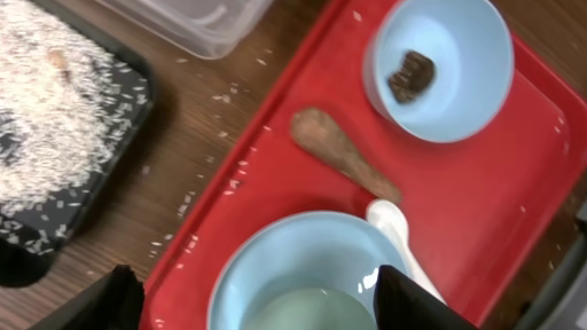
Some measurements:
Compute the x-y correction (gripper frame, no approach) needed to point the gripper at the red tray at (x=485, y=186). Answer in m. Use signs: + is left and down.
[-0.221, 0.114]

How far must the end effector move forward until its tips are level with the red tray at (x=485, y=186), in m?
0.238

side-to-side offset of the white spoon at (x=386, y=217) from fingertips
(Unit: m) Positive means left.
-0.114

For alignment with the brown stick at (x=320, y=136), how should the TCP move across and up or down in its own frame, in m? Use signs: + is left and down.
[-0.049, 0.044]

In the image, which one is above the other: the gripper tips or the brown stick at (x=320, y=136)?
the brown stick at (x=320, y=136)

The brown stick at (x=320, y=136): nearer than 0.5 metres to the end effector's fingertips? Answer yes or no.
yes

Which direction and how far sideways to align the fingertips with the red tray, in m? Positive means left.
-0.221

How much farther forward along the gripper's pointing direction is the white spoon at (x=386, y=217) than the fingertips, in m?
0.200

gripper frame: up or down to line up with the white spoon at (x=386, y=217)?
down

